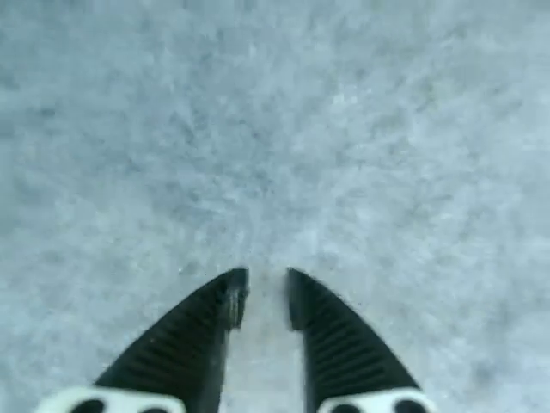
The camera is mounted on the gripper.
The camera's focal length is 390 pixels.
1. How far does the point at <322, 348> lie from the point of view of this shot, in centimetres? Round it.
9
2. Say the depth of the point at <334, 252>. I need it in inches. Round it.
5
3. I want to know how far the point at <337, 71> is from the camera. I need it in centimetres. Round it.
10
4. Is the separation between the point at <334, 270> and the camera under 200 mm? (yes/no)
yes
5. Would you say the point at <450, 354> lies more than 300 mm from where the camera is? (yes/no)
no
